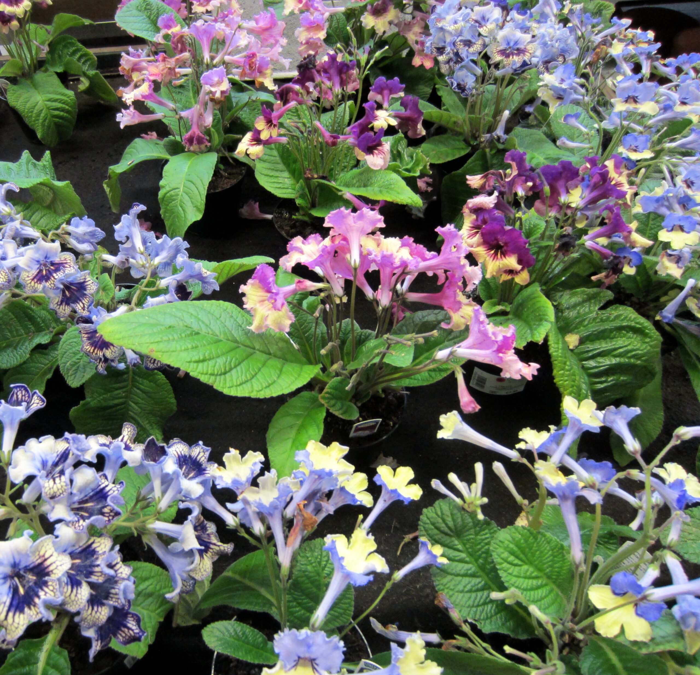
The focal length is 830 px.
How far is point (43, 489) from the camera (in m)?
0.56
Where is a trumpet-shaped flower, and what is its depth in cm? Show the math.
Position in the image: (624, 608)
Edge pixels: (598, 585), (651, 631)
Apparent size = √((651 − 598)² + (631 − 585)²) = 70 px
True size ≈ 4.6 cm
Distance = focal length × true size ÷ apparent size = 830 × 4.6 ÷ 70 = 54.5 cm
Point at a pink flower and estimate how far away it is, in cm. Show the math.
Position in the image: (490, 348)
Edge pixels: (467, 337), (537, 368)
Apparent size = √((537 − 467)² + (368 − 337)²) = 77 px
True size ≈ 6.4 cm
Distance = focal length × true size ÷ apparent size = 830 × 6.4 ÷ 77 = 69.0 cm
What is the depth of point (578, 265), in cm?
92.1
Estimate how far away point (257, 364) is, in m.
0.72
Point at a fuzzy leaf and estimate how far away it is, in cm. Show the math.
Position in the image: (214, 348)
Edge pixels: (103, 323), (313, 375)
Apparent size = √((313 − 103)² + (375 − 323)²) = 216 px
True size ≈ 18.5 cm
Distance = focal length × true size ÷ apparent size = 830 × 18.5 ÷ 216 = 71.1 cm
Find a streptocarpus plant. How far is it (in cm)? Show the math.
Position in the image: (332, 330)
Edge pixels: (108, 340), (511, 326)
Apparent size = √((511 − 108)² + (340 − 326)²) = 403 px
True size ≈ 35.5 cm
Distance = focal length × true size ÷ apparent size = 830 × 35.5 ÷ 403 = 73.1 cm
